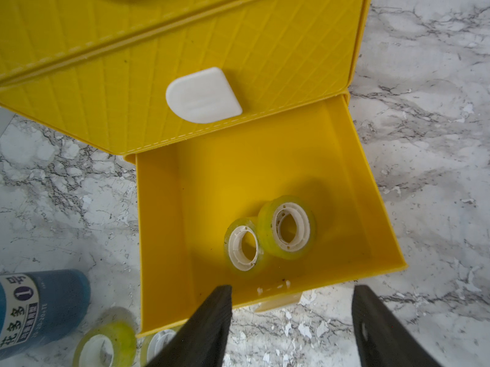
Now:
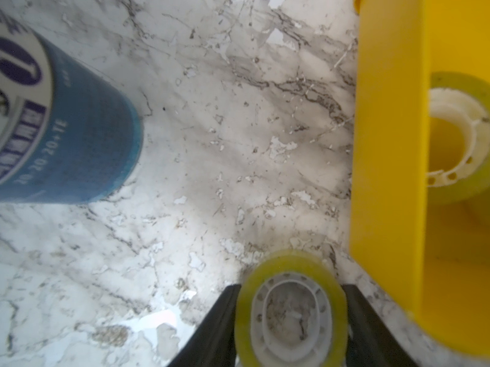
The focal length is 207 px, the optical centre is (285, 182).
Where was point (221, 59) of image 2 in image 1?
[125, 224]
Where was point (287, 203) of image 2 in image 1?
hidden
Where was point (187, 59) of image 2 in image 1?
[109, 230]
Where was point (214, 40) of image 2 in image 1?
[121, 215]
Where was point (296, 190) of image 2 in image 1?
hidden
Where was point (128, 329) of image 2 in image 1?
out of view
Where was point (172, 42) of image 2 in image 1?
[101, 223]
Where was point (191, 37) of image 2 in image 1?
[110, 218]
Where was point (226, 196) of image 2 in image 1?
[133, 295]
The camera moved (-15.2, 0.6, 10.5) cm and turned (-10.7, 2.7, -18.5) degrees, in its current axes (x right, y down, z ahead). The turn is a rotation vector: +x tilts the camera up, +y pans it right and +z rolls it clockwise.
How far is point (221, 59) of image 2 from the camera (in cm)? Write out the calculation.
Same point in image 1: (125, 224)
Lens distortion: small, but non-square pixels can throw off triangulation
Depth ≈ 11.4 cm
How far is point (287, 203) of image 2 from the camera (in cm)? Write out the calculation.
Same point in image 1: hidden, so can't triangulate
Depth ≈ 10.4 cm
